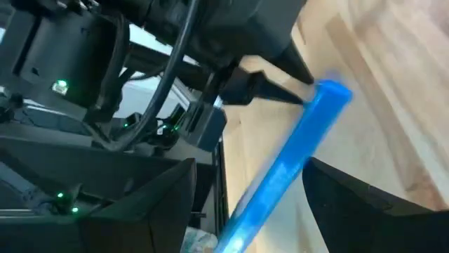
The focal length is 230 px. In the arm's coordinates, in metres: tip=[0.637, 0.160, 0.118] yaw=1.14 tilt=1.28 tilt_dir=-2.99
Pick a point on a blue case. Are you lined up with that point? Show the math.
Blue case: pixel (316, 113)
Where the gripper would land, going straight down: (381, 195)
Offset right in the picture ≈ 0.005 m (measured in the arm's xy plane; from this camera angle, the point appears left of the landing spot)
Offset up in the picture ≈ 0.046 m
Picture right, in the arm's axes = (cos(yaw), sin(yaw)) = (cos(1.14), sin(1.14)) = (0.418, 0.909)
Picture up, in the arm's axes = (-sin(yaw), cos(yaw)) = (-0.909, 0.418)
Move = offset right × picture right + offset up × picture up = 0.005 × (0.418, 0.909) + 0.046 × (-0.909, 0.418) = (-0.040, 0.024) m
Goal = tip + move = (0.637, 0.160) + (-0.040, 0.024) = (0.597, 0.184) m
Distance to move = √((-0.040)² + 0.024²) = 0.047 m
Lined up (within 0.02 m)? 0.047 ≥ 0.02, so no
